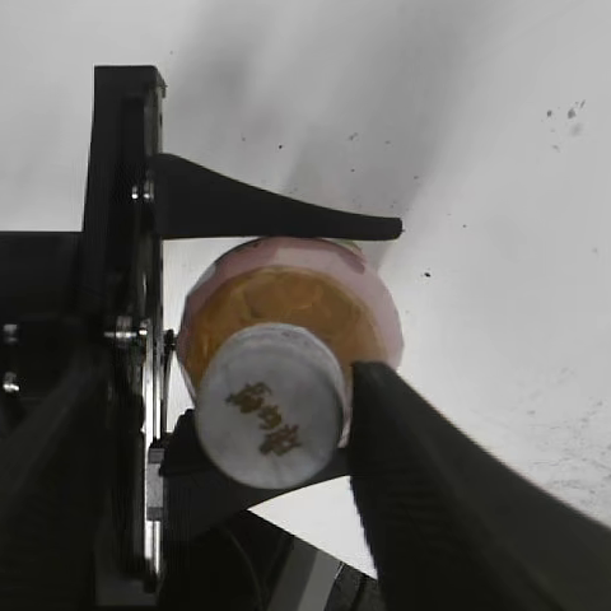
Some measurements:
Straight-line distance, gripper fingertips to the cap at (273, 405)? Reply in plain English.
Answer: About 1.0 cm straight-line.
